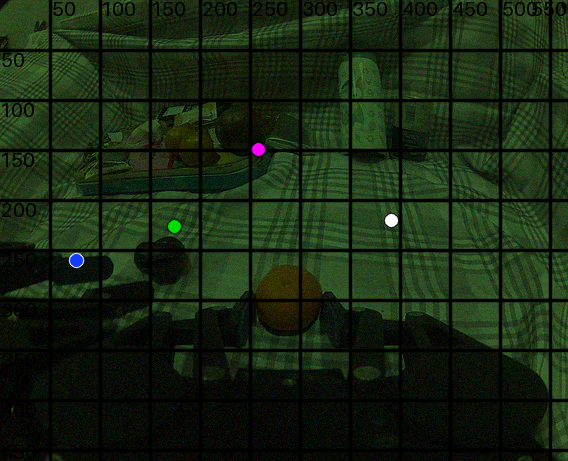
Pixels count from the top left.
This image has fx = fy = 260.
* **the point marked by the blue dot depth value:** 13.4 cm
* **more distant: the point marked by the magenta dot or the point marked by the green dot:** the point marked by the magenta dot
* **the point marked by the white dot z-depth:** 24.0 cm
